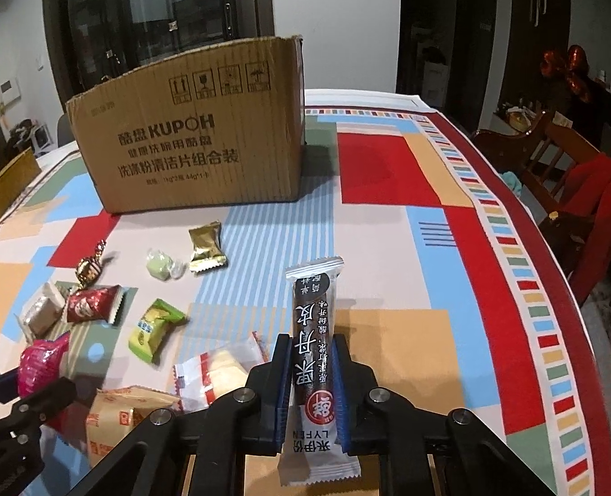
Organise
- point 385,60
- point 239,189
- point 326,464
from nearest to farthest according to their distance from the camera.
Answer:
point 326,464 → point 239,189 → point 385,60

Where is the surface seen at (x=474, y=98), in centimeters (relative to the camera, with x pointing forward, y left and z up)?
(214.3, -169.1, 155.5)

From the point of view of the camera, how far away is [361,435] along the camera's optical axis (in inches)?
2.33

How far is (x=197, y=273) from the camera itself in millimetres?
207

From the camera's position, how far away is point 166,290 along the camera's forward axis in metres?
0.196

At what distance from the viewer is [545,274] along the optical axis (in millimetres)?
183

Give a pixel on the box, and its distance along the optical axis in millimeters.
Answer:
[198, 137], 209 millimeters

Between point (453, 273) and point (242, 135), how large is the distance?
0.654 feet

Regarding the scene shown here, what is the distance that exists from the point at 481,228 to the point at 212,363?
251 millimetres

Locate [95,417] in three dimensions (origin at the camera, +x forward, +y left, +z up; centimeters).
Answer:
(8.9, 10.6, -8.1)

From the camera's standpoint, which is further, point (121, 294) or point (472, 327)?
point (121, 294)

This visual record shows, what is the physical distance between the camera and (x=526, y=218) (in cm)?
23.2

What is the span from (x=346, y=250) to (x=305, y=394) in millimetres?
137

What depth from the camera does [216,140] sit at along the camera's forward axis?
211 mm

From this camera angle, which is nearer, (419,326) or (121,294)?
(419,326)

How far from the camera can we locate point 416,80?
2.729 metres

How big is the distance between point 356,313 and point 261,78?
180mm

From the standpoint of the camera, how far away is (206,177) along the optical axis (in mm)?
238
